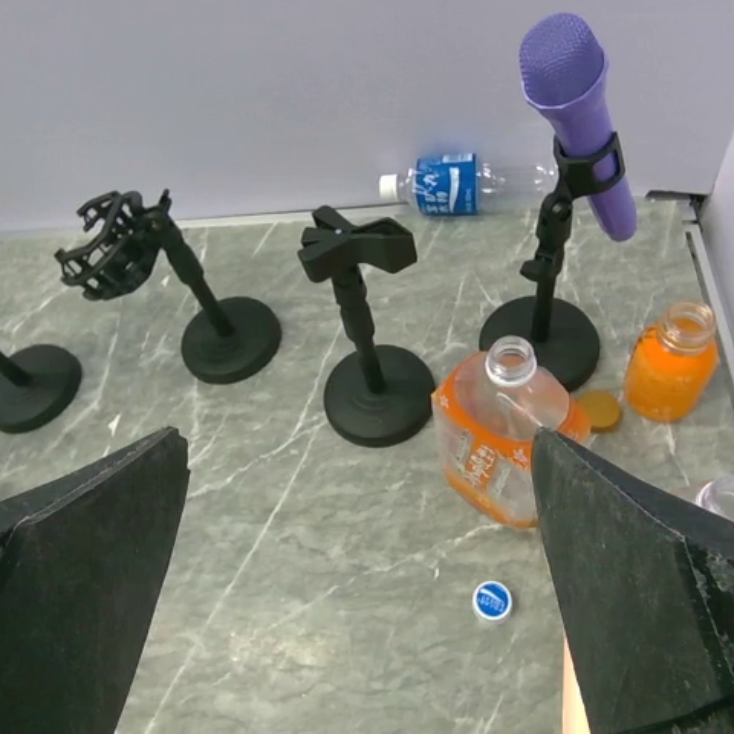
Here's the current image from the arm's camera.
The bottle cap at [493, 597] width? (Unit: cm) Answer in JSON. -> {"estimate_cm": 2.9}
Using depth, how far is the bottle cap at [493, 597] from the white cap at [387, 182]? (Unit: cm) Answer in JSON. -> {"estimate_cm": 46.6}
